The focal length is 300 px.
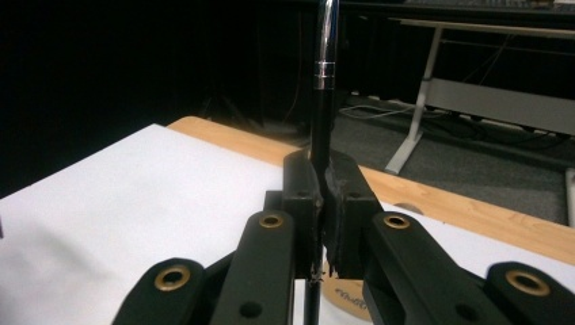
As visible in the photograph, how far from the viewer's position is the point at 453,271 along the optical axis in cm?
5.4

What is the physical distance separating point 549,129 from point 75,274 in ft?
6.028

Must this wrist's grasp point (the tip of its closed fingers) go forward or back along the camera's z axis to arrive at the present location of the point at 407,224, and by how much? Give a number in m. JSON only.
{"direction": "back", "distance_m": 0.043}

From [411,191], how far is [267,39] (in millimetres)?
1244

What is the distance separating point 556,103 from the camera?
1306 millimetres

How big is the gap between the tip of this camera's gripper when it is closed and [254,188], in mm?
367

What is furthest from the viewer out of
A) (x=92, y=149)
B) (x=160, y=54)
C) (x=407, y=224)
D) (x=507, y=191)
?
(x=507, y=191)

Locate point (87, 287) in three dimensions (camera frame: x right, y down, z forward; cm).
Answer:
(-22.7, 14.3, 33.3)

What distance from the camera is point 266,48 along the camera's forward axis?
152.7 cm

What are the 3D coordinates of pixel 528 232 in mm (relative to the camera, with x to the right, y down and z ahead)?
(343, 100, 416)

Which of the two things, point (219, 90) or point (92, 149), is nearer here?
point (92, 149)

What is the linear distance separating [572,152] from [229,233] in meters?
2.157

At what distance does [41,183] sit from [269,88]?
1.318 m

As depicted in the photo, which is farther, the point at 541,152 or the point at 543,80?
the point at 541,152

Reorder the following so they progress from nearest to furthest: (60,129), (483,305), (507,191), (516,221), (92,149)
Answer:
(483,305) < (516,221) < (60,129) < (92,149) < (507,191)

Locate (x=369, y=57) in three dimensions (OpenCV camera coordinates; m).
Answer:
(0.590, -0.748, 2.100)

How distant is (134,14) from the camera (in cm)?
113.1

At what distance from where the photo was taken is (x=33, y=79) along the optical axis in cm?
89.8

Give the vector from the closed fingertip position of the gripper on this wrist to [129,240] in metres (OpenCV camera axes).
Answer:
(-0.217, 0.097, 0.276)

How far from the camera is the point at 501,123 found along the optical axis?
6.460 feet

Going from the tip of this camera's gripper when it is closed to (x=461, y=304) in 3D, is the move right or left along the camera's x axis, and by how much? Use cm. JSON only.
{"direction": "right", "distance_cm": 1.9}

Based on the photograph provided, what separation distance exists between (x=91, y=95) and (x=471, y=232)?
48.23 inches

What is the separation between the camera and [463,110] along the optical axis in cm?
154.1

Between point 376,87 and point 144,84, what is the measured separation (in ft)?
5.299

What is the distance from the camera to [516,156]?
1669 mm

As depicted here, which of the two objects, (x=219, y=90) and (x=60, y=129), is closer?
(x=60, y=129)

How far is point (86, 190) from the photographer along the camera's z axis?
0.474m
